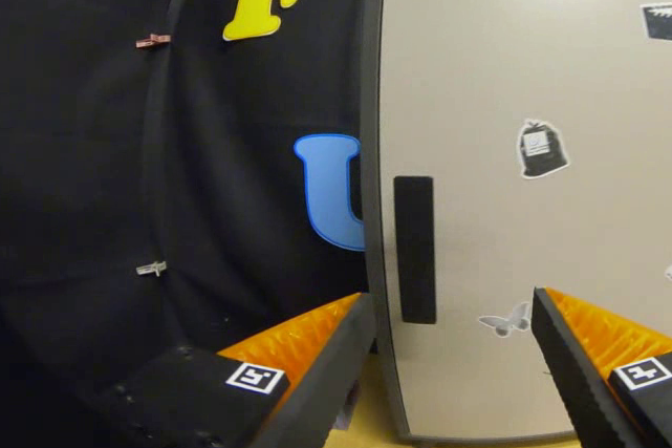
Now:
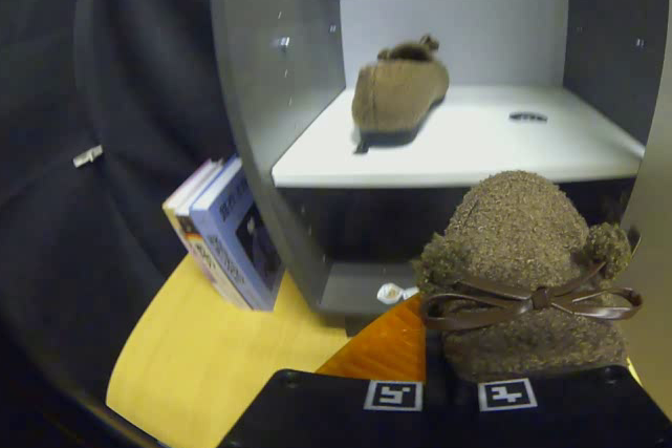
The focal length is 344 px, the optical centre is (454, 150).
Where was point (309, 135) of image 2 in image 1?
hidden
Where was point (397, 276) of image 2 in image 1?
hidden
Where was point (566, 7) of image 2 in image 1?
hidden
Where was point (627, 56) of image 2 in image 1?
hidden
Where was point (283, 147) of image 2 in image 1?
hidden
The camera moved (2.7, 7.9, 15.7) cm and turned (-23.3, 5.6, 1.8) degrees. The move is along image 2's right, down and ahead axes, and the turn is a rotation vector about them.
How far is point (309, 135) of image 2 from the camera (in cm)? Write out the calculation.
Match in image 1: hidden, so can't triangulate
Depth by eye ≈ 33.0 cm
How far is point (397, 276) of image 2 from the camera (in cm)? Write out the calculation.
Match in image 1: hidden, so can't triangulate
Depth by eye ≈ 37.8 cm
